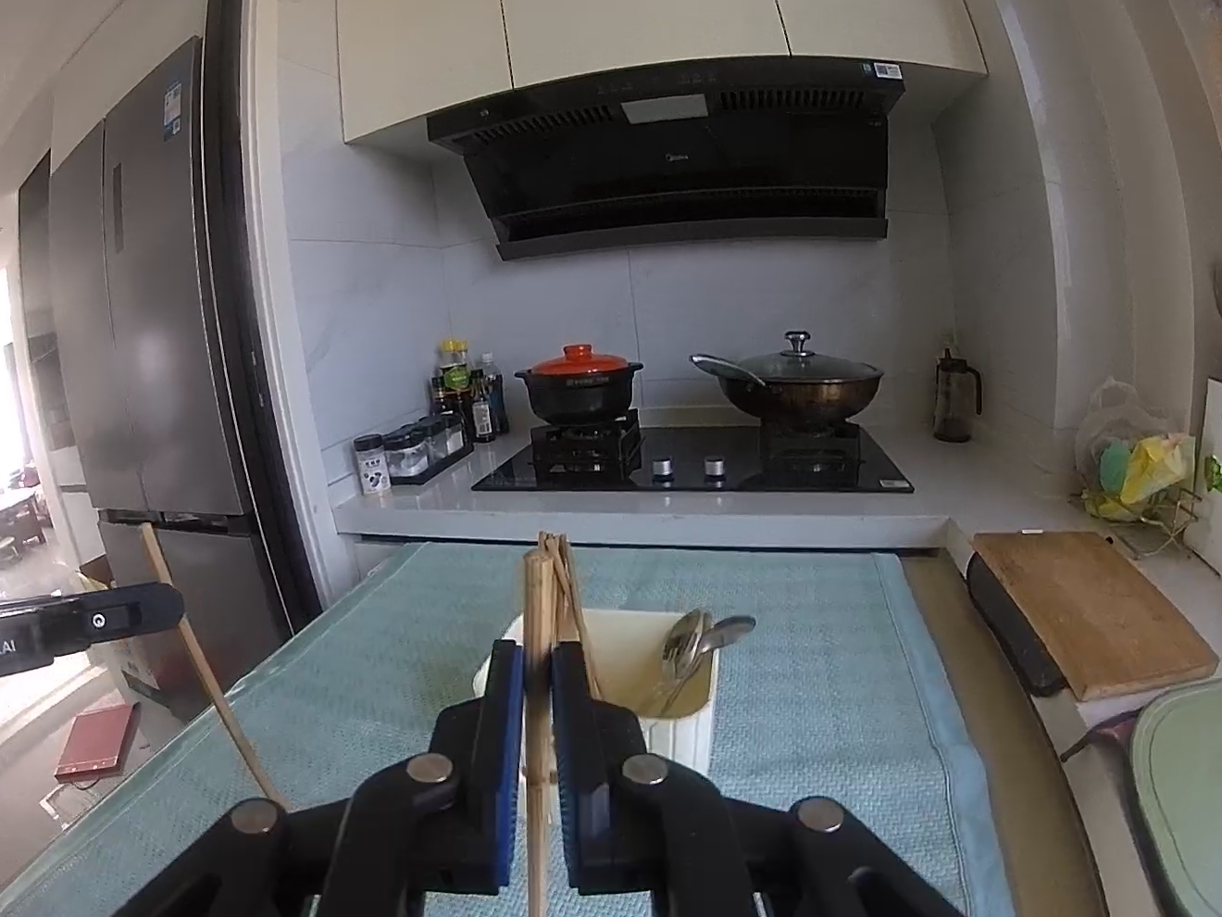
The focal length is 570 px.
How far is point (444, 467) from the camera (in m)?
1.17
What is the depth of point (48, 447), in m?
1.99
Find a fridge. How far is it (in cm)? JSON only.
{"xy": [164, 446], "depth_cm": 107.3}
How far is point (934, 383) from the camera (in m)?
1.04
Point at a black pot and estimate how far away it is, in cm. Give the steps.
Position in the image: (596, 396)
Edges: (529, 399), (632, 391)
Size in the image = sqrt((632 - 529)**2 + (399 - 391)**2) = 103 px
Real size ~ 19.8 cm
Distance from the camera = focal length * real size / size in the image = 570 * 19.8 / 103 = 109.6 cm
